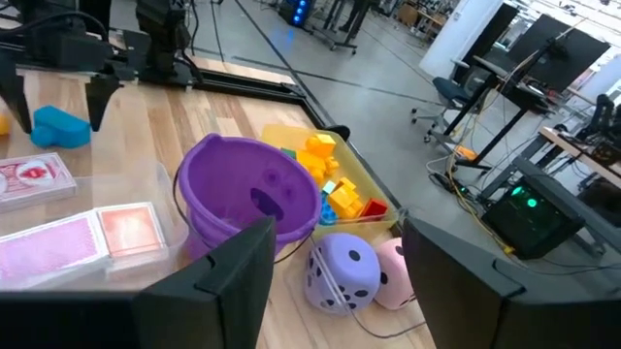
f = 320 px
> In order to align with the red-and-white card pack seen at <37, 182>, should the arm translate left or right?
left
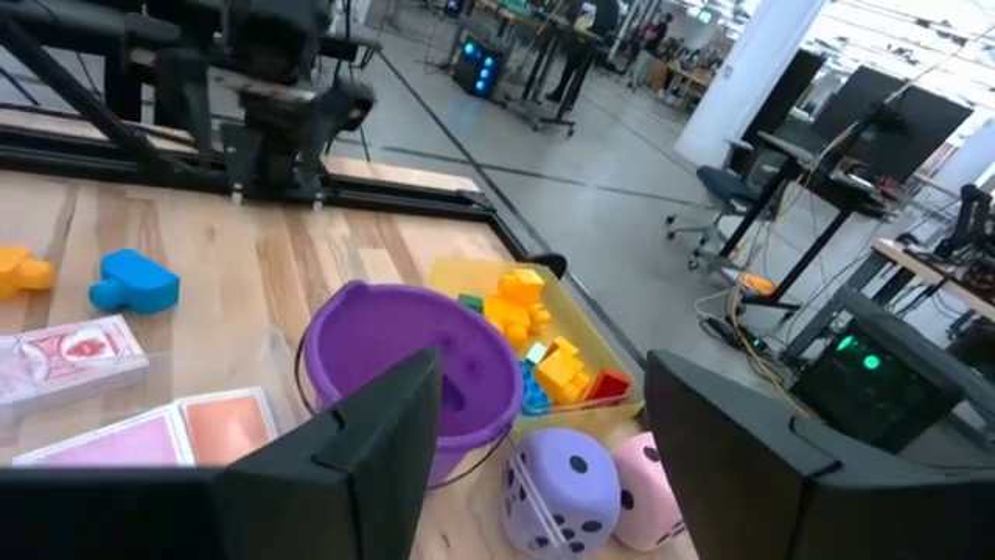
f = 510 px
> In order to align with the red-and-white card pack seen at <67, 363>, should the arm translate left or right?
left
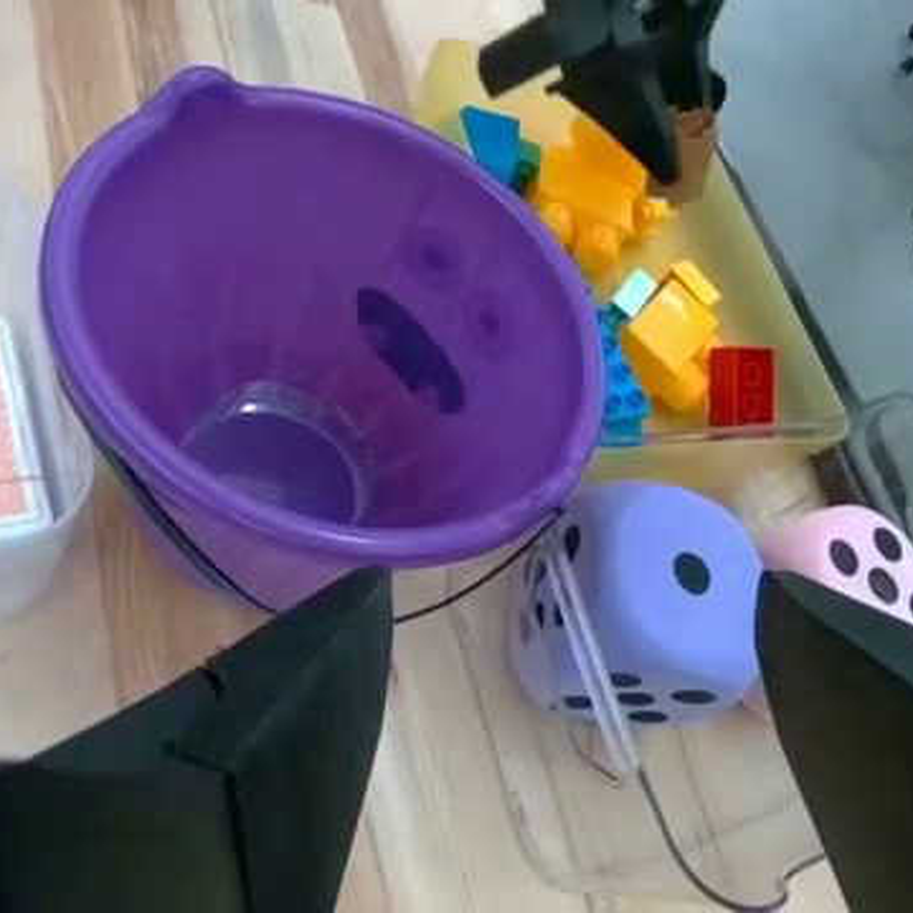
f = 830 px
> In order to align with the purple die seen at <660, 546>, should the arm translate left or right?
right
